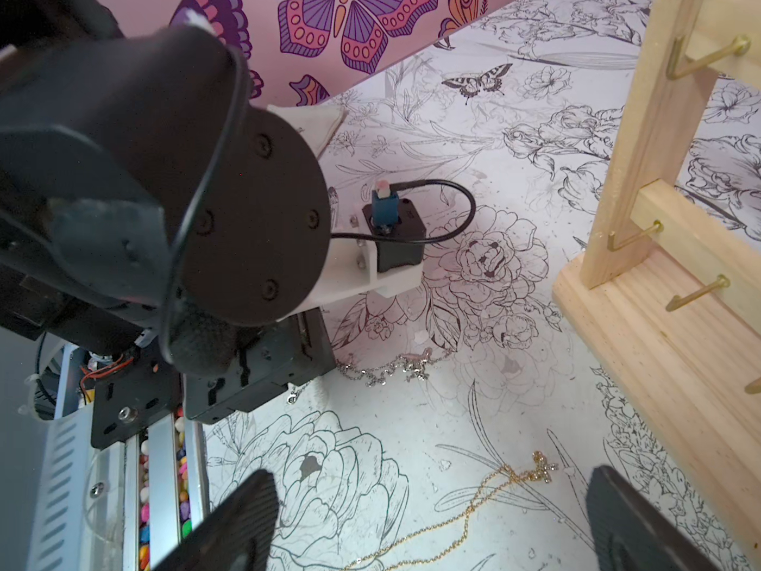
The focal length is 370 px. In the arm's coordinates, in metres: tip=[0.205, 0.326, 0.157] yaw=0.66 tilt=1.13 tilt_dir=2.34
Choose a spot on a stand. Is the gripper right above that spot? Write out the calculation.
Stand: at (707, 368)
Spot straight below the gripper: (487, 540)
Offset right in the picture ≈ 0.141 m
Offset up in the picture ≈ 0.079 m
Picture right, in the arm's axes = (cos(yaw), sin(yaw)) = (cos(0.66), sin(0.66)) = (0.790, 0.613)
Picture up, in the arm's axes = (-sin(yaw), cos(yaw)) = (-0.613, 0.790)
Move = offset right · picture right + offset up · picture up = 0.141 · (0.790, 0.613) + 0.079 · (-0.613, 0.790) = (0.063, 0.149) m
Target = tip + move = (0.205, 0.326) + (0.063, 0.149) = (0.268, 0.475) m
Distance to move = √(0.063² + 0.149²) = 0.162 m
Lined up (within 0.02 m)? 0.162 ≥ 0.02, so no
